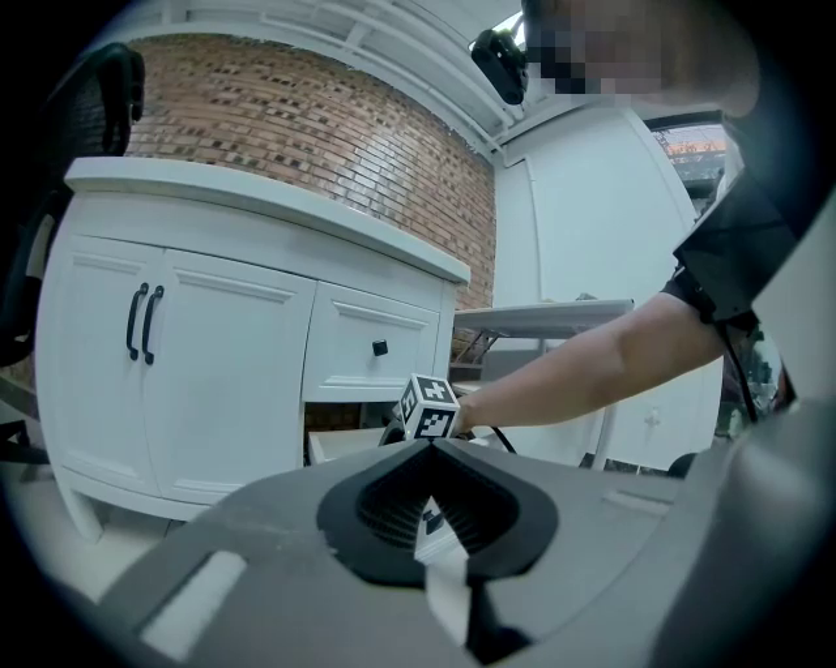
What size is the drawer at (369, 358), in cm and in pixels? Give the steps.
True size: about 21.6 cm
Edges: (363, 401), (378, 296)
Size in the image = sqrt((378 - 363)^2 + (401 - 296)^2) = 106 px
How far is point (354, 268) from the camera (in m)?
0.368
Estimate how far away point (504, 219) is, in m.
1.352
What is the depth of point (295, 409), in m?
0.306
